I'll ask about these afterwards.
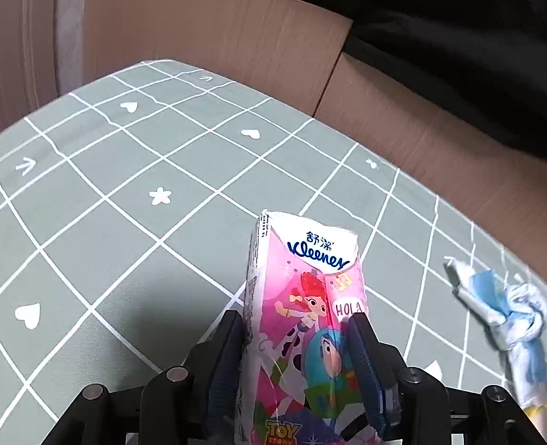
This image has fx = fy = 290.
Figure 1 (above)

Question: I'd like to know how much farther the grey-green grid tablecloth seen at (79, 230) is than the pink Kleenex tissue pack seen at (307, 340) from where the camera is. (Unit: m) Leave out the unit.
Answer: 0.026

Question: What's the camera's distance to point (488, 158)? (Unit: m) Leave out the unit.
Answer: 0.214

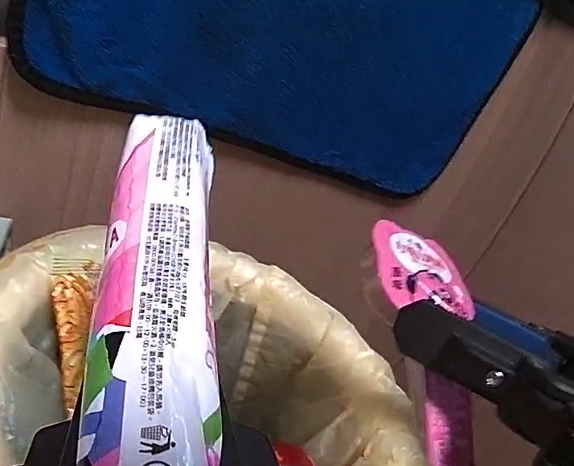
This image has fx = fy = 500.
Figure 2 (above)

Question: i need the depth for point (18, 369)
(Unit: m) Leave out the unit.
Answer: 0.169

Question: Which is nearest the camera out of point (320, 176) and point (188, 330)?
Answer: point (188, 330)

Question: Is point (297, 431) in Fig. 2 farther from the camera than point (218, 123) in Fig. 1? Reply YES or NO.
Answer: YES

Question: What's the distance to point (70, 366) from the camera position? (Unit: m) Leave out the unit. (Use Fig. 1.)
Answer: 0.087

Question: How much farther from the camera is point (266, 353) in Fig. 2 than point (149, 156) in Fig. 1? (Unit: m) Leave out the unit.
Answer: 0.128

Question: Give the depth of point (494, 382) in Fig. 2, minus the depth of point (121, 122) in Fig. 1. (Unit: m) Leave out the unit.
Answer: -0.059

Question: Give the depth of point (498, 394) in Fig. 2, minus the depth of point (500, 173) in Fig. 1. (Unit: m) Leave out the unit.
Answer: -0.082

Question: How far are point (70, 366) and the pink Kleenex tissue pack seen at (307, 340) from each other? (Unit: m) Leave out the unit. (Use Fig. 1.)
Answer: 0.099

